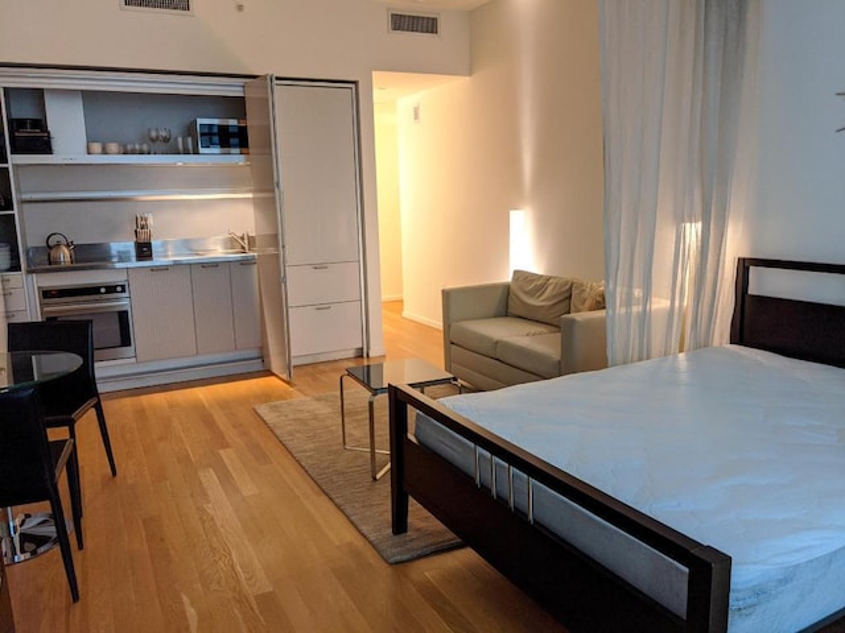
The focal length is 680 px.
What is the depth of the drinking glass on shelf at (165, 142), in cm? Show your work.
Edge pixels: (164, 127), (165, 153)
True span ≈ 20.3 cm
Span in the image = √((165 - 164)² + (153 - 127)²) = 26 px
Distance = focal length × true span / span in the image = 680 × 20.3 / 26 = 530.9 cm
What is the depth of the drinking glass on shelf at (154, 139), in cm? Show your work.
Edge pixels: (154, 128), (153, 154)
True span ≈ 20.5 cm
Span in the image = √((154 - 153)² + (154 - 128)²) = 26 px
Distance = focal length × true span / span in the image = 680 × 20.5 / 26 = 536.2 cm
